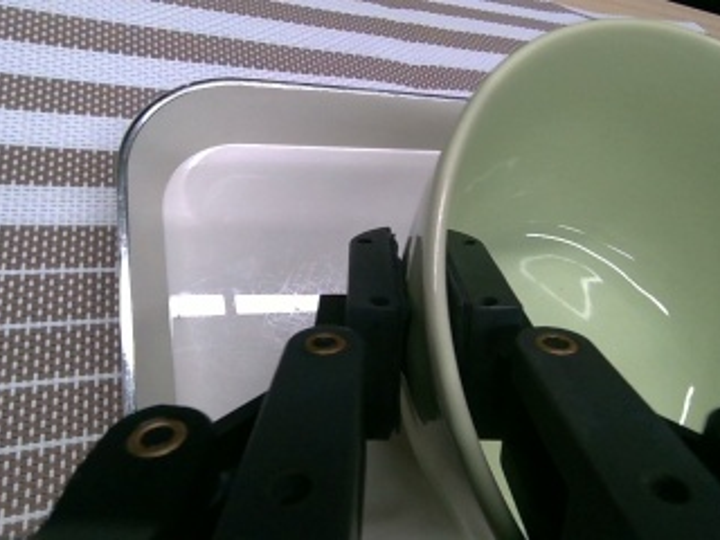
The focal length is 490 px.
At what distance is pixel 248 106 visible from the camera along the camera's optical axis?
0.435 feet

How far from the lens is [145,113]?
4.54 inches

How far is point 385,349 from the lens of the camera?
0.076 metres

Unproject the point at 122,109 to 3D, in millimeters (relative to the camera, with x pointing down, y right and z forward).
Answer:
(-44, -65, 135)

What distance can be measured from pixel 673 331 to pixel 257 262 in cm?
11.7

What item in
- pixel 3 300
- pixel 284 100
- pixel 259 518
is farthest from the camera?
pixel 284 100

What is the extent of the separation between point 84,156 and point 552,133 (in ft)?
0.384

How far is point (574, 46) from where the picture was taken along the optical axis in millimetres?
94

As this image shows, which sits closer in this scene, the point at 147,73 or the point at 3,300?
the point at 3,300

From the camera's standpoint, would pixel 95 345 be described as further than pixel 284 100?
No

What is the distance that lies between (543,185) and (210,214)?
9.0 cm

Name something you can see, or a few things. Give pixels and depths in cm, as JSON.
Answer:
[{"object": "dish", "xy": [262, 203], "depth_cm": 13.3}, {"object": "bowl", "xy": [646, 226], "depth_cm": 13.5}]

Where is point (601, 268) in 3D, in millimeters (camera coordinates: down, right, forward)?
(0, 74, 146)

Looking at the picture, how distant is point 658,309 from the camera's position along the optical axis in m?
0.137

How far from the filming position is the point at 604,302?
0.145m

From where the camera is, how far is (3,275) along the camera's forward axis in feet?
0.358

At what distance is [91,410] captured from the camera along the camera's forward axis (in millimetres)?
104

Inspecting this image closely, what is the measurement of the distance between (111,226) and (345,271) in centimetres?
5.9
